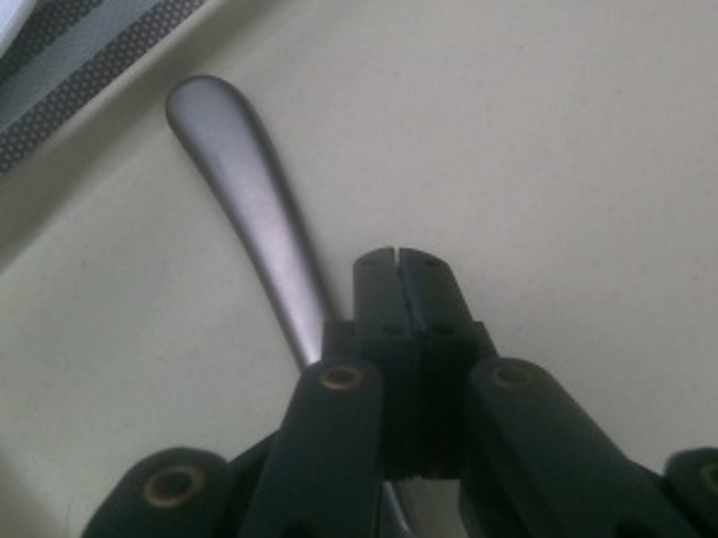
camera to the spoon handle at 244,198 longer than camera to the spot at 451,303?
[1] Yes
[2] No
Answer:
1
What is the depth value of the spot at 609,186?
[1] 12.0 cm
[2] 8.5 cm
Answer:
1
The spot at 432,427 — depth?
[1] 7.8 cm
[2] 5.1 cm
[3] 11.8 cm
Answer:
1
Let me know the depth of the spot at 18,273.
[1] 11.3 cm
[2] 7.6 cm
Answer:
1
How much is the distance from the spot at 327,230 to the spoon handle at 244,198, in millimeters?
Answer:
19 mm
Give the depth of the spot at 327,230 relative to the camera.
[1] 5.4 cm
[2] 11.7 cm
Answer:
2
